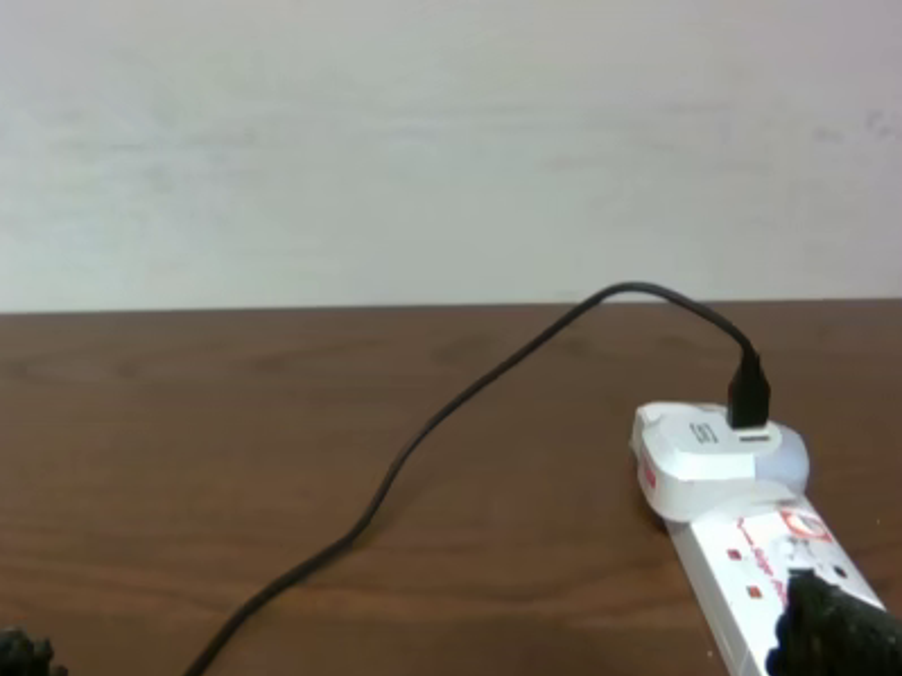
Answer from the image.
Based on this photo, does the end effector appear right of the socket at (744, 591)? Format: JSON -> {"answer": false}
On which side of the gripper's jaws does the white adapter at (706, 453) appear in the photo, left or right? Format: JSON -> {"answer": "right"}
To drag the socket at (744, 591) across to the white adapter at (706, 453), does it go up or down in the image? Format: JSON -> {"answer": "up"}
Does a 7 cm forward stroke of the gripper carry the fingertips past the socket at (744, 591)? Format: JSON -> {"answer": false}
